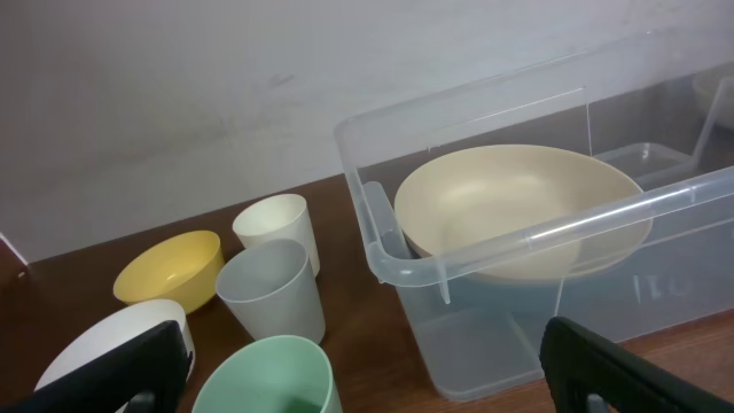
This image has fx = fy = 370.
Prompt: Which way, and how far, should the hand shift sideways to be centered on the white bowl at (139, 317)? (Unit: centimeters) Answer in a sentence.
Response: To line the gripper up with the white bowl at (139, 317), it needs to move 22.2 centimeters to the left.

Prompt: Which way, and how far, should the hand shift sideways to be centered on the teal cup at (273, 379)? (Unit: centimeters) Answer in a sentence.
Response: To line the gripper up with the teal cup at (273, 379), it needs to move 5.9 centimeters to the left.

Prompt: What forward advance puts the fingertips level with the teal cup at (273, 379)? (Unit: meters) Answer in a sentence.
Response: The along-axis distance from the fingertips to the teal cup at (273, 379) works out to 0.091 meters.

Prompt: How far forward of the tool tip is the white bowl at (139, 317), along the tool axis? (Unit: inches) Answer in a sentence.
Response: The approach depth from the fingertips to the white bowl at (139, 317) is about 8.0 inches.

